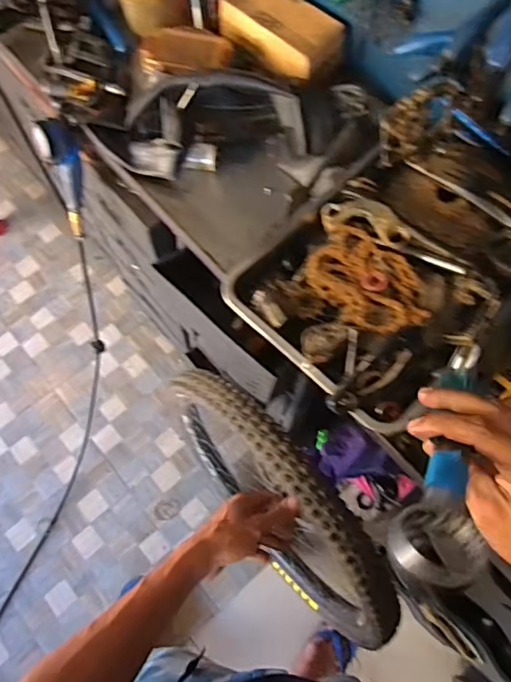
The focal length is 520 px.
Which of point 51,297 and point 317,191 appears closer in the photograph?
point 317,191

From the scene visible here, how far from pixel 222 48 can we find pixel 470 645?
1.05 metres

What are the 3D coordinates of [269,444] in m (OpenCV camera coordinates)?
(0.023, 0.169, 0.855)

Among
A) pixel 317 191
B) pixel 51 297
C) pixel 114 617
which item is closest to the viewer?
pixel 114 617

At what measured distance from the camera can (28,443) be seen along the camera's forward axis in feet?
4.98

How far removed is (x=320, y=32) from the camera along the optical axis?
32.79 inches

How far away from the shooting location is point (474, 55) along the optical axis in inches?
23.21

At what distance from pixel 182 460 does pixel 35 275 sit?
79.1 centimetres

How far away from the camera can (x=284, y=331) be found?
2.108 ft

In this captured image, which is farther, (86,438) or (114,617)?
(86,438)

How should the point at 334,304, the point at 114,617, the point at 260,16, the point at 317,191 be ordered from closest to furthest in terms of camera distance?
the point at 114,617 < the point at 334,304 < the point at 317,191 < the point at 260,16

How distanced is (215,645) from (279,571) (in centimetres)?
23.6

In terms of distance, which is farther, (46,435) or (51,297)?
(51,297)

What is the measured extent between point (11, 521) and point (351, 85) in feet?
4.46

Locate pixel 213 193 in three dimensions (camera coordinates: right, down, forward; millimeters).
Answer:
(-67, -236, 840)

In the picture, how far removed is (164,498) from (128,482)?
132 millimetres

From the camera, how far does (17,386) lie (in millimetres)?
1589

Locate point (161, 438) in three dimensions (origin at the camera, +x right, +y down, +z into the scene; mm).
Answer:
(-277, 288, 1541)

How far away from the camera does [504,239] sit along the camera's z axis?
25.92 inches

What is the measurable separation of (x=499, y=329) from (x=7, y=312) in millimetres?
1495

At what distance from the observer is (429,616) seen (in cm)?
89.1

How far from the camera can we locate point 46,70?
2.938 feet

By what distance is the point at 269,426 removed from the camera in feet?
2.85
